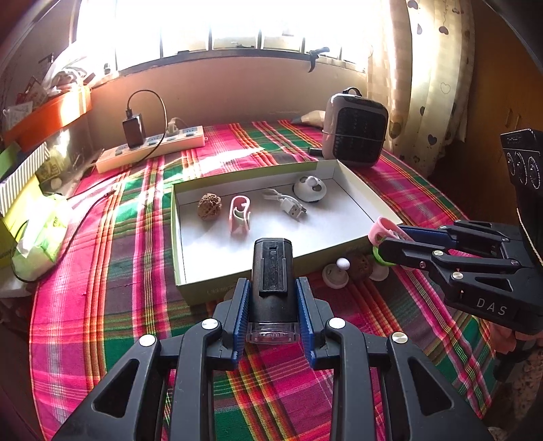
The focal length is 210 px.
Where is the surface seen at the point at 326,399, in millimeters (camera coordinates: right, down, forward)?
(42, 129, 117)

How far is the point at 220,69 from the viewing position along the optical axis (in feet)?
1.440

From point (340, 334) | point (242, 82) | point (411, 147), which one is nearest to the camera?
point (340, 334)

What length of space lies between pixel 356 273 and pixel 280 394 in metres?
0.124

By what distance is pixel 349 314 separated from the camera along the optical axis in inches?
6.69

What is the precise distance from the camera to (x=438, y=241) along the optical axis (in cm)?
12.8

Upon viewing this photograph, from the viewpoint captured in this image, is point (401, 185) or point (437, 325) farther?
point (401, 185)

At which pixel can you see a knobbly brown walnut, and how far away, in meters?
(210, 206), 0.223 meters

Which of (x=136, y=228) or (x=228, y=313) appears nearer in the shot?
(x=228, y=313)

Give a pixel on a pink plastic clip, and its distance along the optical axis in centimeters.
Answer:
(240,214), 23.4 centimeters

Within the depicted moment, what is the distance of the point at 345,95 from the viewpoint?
0.279m

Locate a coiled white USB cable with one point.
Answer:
[288,205]

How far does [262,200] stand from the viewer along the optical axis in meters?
0.270

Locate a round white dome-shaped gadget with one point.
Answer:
(310, 188)

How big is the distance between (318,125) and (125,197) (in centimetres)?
48.8

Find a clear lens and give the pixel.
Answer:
(273, 333)

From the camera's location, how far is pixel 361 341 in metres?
0.065

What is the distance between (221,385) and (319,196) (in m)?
0.238

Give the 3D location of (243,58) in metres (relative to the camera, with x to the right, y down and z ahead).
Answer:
(-0.079, -0.481, 0.433)

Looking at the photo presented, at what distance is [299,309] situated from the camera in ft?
0.334

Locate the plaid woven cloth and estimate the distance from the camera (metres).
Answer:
(101, 271), 0.178 metres

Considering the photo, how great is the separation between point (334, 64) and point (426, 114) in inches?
17.84

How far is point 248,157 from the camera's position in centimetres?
36.1
